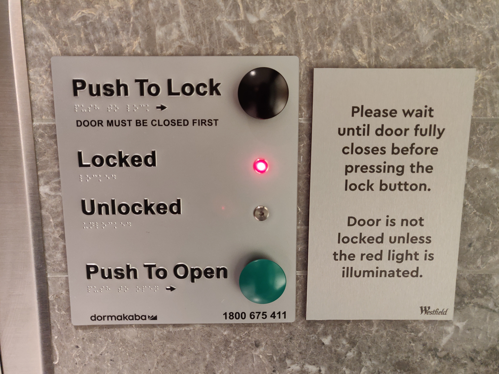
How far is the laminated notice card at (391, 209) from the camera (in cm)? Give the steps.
Endpoints: (394, 68), (386, 319)
Actual size ≈ 24.5 cm
Size in the image = √((394 − 386)² + (319 − 68)²) = 251 px
Focal length ≈ 360 px
Distance from the camera = focal length × actual size ÷ size in the image = 360 × 24.5 ÷ 251 = 35.1 cm
